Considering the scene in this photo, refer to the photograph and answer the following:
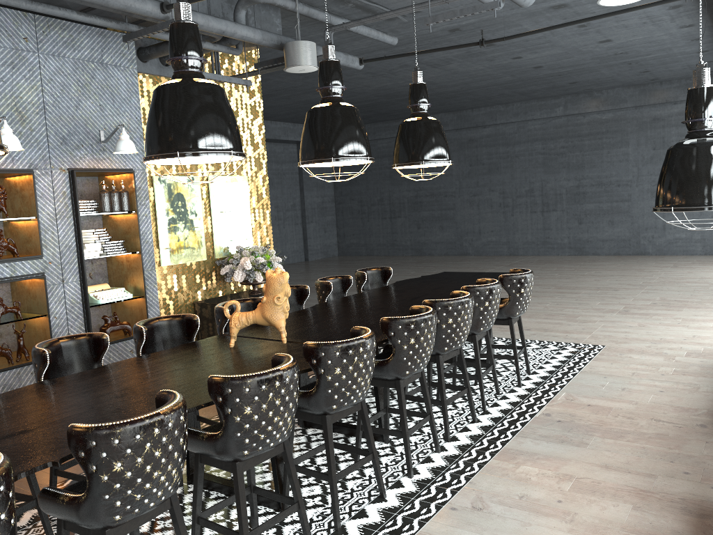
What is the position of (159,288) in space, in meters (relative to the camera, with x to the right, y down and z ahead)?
(-2.35, 0.32, 7.37)

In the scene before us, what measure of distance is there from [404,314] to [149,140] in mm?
2449

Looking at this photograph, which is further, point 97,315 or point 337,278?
point 97,315

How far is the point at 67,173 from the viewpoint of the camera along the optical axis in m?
6.14

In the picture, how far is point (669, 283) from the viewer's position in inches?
447

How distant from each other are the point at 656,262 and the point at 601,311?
6361 mm

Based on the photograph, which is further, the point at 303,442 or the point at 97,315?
the point at 97,315

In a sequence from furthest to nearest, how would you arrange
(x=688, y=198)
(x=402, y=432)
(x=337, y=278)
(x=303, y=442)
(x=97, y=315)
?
(x=97, y=315) → (x=337, y=278) → (x=303, y=442) → (x=402, y=432) → (x=688, y=198)

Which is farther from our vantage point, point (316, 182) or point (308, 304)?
point (316, 182)

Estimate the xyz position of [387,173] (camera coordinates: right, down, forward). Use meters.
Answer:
(1.01, -2.85, 20.10)

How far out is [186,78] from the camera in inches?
141

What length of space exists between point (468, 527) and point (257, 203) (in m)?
6.11

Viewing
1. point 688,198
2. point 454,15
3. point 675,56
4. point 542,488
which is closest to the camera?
point 688,198

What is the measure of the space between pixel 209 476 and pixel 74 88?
13.8ft

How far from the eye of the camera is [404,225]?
1998cm

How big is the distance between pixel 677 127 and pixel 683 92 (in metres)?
0.82

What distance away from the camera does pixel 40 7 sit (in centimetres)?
495

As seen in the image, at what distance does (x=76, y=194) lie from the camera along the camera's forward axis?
6.15 meters

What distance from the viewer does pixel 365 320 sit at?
488cm

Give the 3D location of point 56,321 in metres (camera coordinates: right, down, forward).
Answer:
(-2.94, 0.59, 6.05)

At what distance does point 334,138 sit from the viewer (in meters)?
4.68

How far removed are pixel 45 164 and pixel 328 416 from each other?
13.6 feet

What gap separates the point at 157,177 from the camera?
731cm
